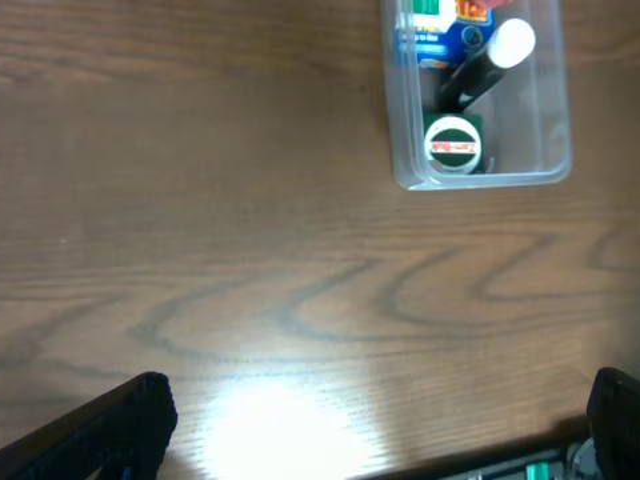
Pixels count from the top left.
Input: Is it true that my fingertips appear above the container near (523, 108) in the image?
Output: No.
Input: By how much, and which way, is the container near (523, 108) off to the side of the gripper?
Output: The TCP must translate sideways to align with the container near (523, 108), by 13.8 centimeters to the right.
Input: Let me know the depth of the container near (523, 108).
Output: The distance between the lens and the container near (523, 108) is 39.3 centimeters.
